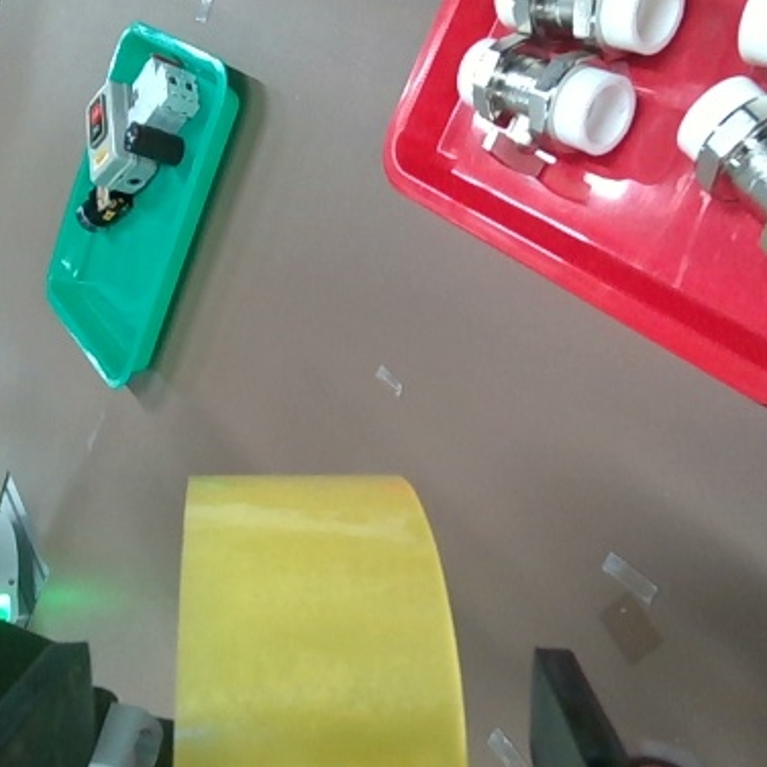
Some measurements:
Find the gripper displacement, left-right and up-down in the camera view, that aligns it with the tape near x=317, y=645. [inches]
0.0 inches left / 0.4 inches up
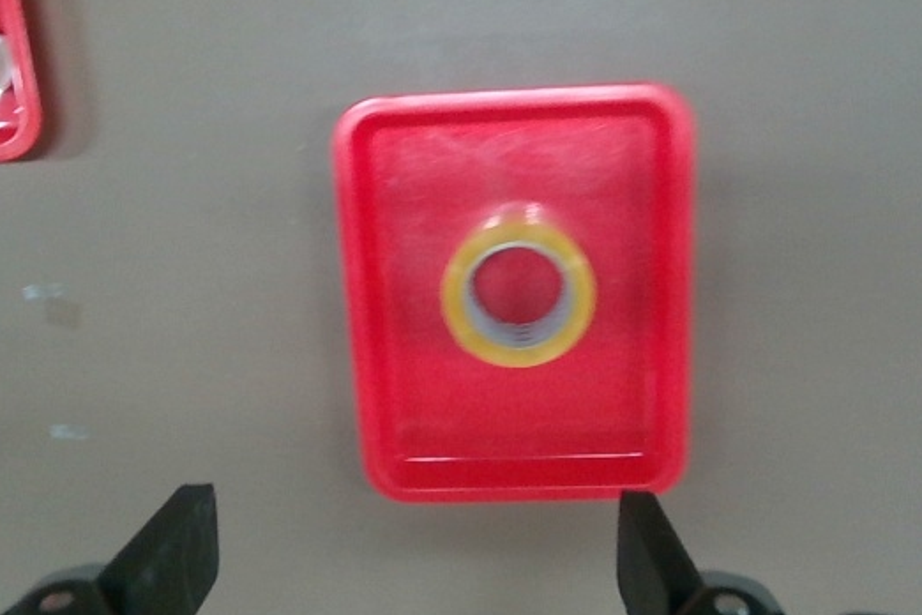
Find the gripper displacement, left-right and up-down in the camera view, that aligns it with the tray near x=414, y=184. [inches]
1.1 inches left / 2.9 inches up
